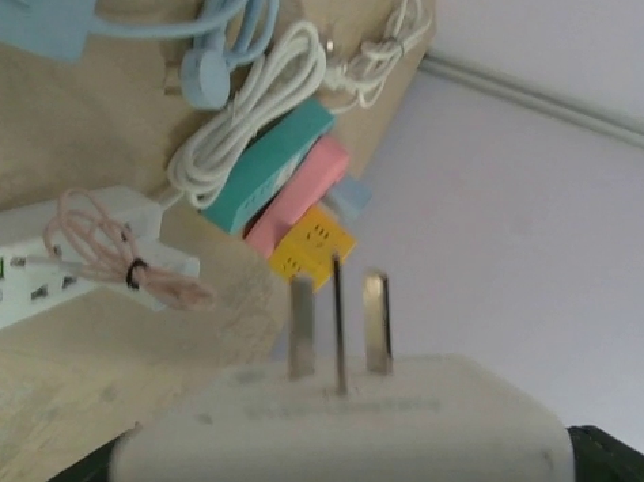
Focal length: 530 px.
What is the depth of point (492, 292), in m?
0.798
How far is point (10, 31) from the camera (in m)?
0.215
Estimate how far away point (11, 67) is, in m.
0.249
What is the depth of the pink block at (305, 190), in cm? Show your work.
Physical span ≈ 13.0 cm
Endpoints: (260, 251), (340, 144)
Apparent span = √((340 - 260)² + (251 - 144)²) = 134 px
Depth = focal length · physical span / apparent span = 530 · 13.0 / 134 = 51.4 cm
